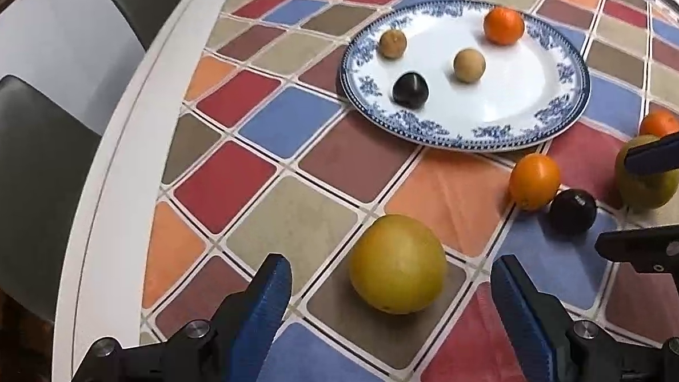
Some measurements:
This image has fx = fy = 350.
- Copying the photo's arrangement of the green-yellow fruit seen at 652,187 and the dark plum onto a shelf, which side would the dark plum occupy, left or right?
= left
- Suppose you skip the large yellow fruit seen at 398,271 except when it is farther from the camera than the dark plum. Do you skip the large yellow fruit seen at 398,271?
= yes
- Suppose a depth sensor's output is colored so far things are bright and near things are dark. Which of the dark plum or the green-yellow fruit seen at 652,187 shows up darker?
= the green-yellow fruit
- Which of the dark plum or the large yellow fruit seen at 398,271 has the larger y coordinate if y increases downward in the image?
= the large yellow fruit
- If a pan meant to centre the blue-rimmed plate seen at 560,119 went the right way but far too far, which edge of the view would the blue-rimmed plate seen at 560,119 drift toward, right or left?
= left
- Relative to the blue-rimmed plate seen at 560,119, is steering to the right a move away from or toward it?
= toward
